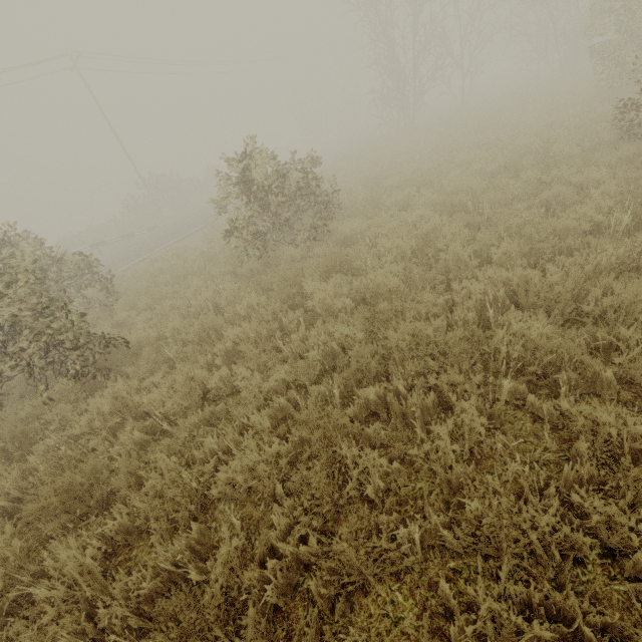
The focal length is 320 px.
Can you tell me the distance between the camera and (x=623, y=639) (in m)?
1.73

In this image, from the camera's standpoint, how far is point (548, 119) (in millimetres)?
10953

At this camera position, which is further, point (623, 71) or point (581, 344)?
point (623, 71)

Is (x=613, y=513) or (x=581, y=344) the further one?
(x=581, y=344)

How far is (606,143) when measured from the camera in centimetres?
758

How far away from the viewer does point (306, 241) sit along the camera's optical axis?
27.5ft

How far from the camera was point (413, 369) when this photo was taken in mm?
3578

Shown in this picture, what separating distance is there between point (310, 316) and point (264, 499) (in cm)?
330

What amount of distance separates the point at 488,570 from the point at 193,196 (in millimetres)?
34086

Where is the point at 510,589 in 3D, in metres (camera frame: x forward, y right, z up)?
(1.79, 1.06, -1.50)

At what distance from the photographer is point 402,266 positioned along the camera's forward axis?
18.4 feet

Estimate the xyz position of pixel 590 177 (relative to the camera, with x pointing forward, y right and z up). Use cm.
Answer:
(623, 523, 280)

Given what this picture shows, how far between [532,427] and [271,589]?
260cm

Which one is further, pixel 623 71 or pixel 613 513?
pixel 623 71

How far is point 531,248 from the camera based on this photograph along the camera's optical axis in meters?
4.87

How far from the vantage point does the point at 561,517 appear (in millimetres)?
2279

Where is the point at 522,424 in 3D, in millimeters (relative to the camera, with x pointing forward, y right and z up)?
(2984, 1870, -965)

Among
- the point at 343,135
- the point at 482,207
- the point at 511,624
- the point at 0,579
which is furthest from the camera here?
the point at 343,135

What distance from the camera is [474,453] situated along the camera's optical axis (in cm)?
290

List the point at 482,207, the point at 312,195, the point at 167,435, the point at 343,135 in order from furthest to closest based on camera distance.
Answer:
the point at 343,135 > the point at 312,195 > the point at 482,207 > the point at 167,435

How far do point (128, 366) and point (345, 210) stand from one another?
26.6 ft

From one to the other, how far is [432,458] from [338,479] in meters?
0.91
